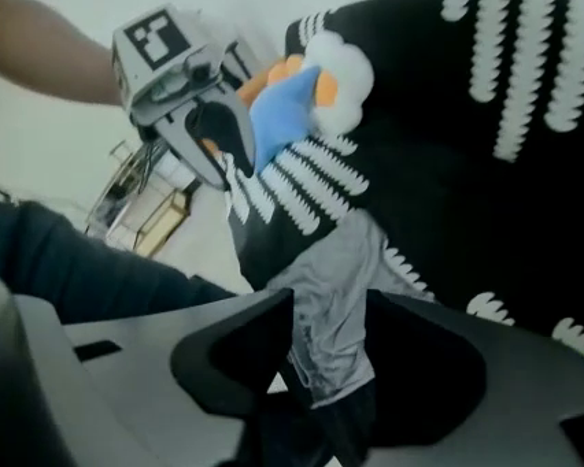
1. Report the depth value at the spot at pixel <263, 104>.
52.5cm
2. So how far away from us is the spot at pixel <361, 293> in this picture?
30.7cm
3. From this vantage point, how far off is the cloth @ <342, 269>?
34.4cm
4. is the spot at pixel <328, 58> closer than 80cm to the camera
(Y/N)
Y
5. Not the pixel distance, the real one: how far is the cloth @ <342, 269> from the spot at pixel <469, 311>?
20.3cm
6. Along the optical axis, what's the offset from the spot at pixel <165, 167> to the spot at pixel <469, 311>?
-151.6cm
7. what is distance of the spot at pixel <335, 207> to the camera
42.1cm
